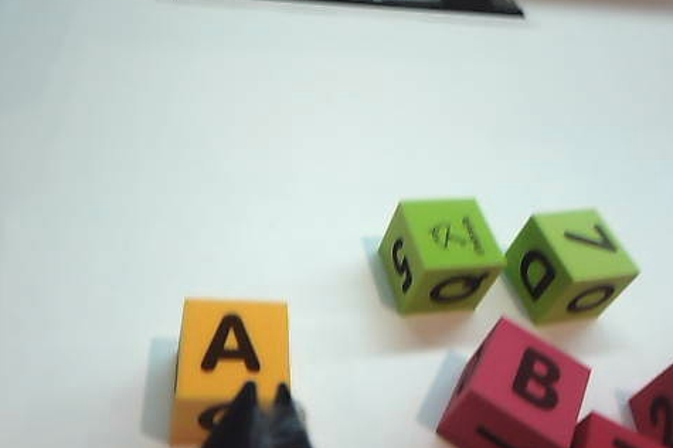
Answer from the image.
Q: If a robot told to pick up whichever of the yellow-orange block at (234,340) or the lime-green cube at (442,255) is on the right grabbed the wrong one, which did it grab?
A: The yellow-orange block
Q: In this photo, which way should my eyes move to go from the lime-green cube at (442,255) to the yellow-orange block at (234,340), right or left?
A: Left
Q: If the screen darkens row by row starting at the top, which of the lime-green cube at (442,255) or the yellow-orange block at (234,340) goes dark first?
A: The lime-green cube
Q: With pixel rows counted downward from the top edge, which has the larger row number, the yellow-orange block at (234,340) or the lime-green cube at (442,255)?
A: The yellow-orange block
